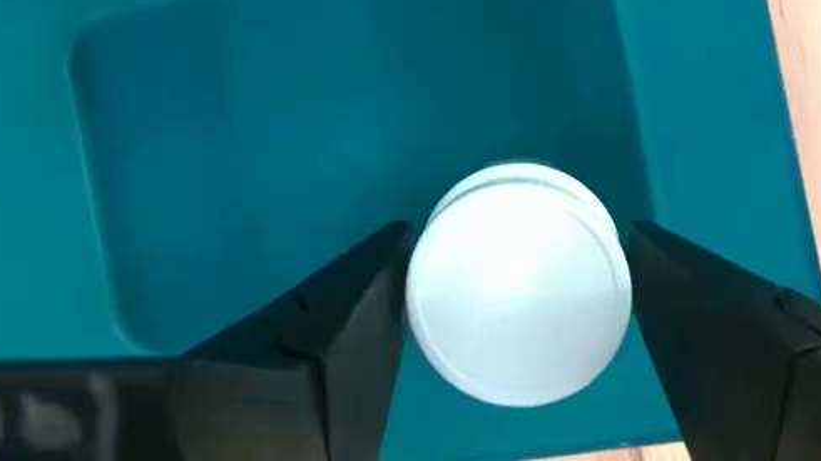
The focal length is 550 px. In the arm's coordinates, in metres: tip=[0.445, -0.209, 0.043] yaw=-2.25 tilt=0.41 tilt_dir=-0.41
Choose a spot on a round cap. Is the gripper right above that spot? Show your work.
Round cap: at (519, 291)
Going straight down, the gripper lands at: (533, 248)
Gap right in the picture ≈ -0.002 m
Gap up in the picture ≈ -0.004 m
Picture right, in the arm's axes = (cos(yaw), sin(yaw)) = (cos(-2.25), sin(-2.25)) = (-0.628, -0.778)
Picture up, in the arm's axes = (-sin(yaw), cos(yaw)) = (0.778, -0.628)
Move = gap right × picture right + gap up × picture up = -0.002 × (-0.628, -0.778) + (-0.004) × (0.778, -0.628) = (-0.002, 0.004) m
New position = tip + move = (0.445, -0.209) + (-0.002, 0.004) = (0.443, -0.205) m
Length of the move = √((-0.002)² + 0.004²) = 0.004 m
Lined up (within 0.02 m)? 0.004 < 0.02, so yes
